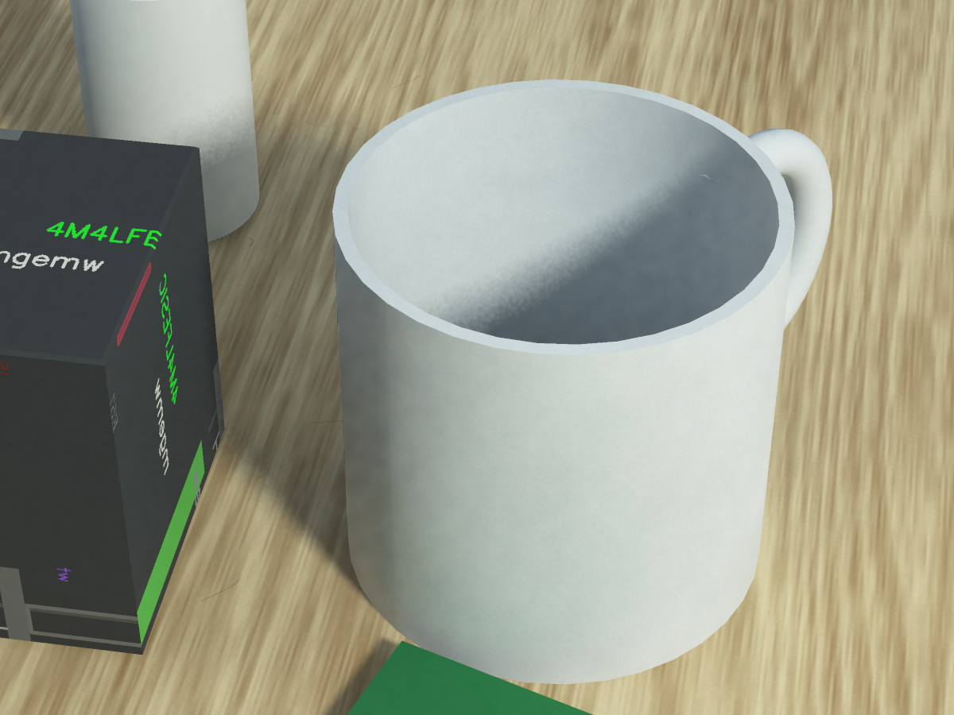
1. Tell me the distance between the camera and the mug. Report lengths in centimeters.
approx. 44.4 cm
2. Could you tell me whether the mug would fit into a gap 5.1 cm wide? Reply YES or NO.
NO
